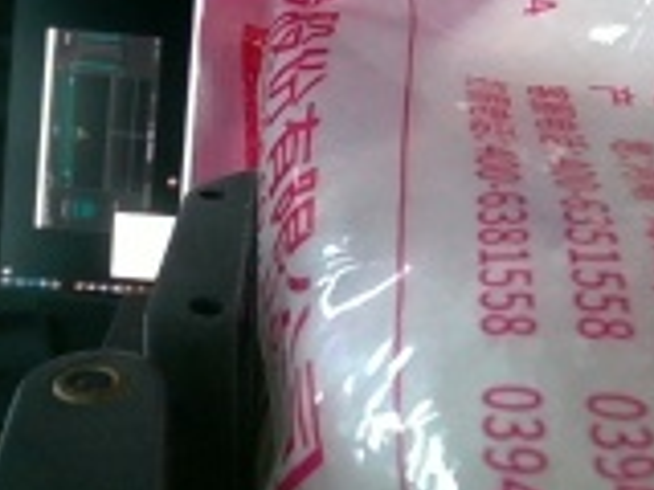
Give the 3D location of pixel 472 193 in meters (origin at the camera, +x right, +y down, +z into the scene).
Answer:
(0.015, -0.005, 0.092)

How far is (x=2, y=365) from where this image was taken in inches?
95.93

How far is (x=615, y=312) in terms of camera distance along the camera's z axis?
8.0cm

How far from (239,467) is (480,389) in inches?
0.94

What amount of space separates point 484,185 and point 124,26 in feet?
6.813

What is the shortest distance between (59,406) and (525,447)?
0.126 ft

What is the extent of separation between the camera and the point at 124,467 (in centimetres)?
6.6

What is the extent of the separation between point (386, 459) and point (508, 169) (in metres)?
0.037

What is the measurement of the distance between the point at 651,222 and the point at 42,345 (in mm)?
2504

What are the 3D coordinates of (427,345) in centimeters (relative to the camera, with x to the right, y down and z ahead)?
(0.9, 0.9, 7.9)

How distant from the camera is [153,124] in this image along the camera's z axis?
6.699ft

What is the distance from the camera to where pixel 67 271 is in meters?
2.054

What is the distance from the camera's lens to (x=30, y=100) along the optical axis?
2.033 metres

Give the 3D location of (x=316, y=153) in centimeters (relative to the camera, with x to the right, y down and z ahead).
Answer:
(-0.1, -1.0, 9.9)

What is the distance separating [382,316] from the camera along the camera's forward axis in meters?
0.082

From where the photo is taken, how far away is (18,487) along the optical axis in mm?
64

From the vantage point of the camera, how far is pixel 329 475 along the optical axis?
0.076 metres
